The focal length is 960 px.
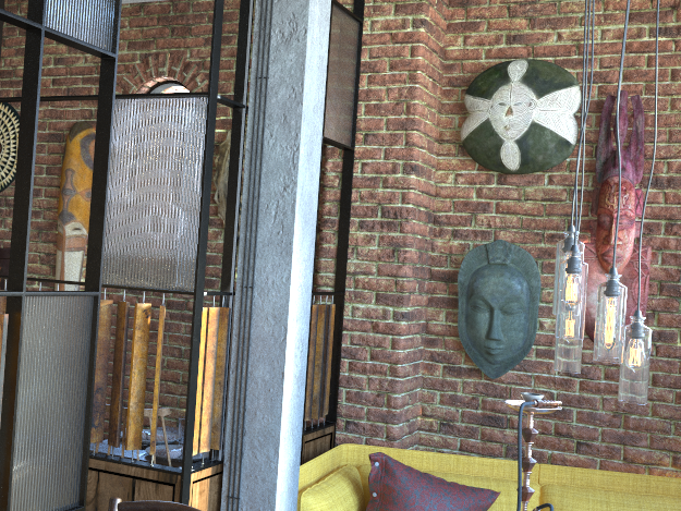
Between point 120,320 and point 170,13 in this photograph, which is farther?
point 170,13

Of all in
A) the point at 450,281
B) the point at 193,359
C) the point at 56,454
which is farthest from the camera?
the point at 450,281

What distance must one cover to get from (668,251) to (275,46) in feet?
6.68

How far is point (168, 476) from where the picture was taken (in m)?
3.14

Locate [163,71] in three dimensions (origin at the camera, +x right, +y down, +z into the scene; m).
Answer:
(-0.98, -1.03, 5.25)

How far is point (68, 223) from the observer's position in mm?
5316

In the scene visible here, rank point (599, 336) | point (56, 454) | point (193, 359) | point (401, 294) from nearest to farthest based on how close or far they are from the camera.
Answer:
point (56, 454) < point (599, 336) < point (193, 359) < point (401, 294)

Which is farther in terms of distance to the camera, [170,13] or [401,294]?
[170,13]

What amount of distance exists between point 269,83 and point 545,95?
156cm

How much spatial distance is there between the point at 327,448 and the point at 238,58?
6.19 ft

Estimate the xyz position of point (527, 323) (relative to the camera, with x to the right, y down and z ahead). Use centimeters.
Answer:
(83, 30, 448)

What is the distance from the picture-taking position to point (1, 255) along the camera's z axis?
17.9 ft

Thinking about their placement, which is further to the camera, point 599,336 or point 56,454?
point 599,336

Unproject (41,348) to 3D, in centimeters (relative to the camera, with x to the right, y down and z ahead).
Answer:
(-77, 24, 240)

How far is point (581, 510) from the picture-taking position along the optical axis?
4.08 m

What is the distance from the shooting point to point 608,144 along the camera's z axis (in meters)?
4.38

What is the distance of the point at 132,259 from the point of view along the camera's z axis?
324cm

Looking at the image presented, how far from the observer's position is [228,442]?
11.0ft

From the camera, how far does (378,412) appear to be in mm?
4382

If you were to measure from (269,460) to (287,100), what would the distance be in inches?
48.8

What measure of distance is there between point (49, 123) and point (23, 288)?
11.4ft

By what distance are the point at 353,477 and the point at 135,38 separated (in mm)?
2772

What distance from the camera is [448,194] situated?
468cm
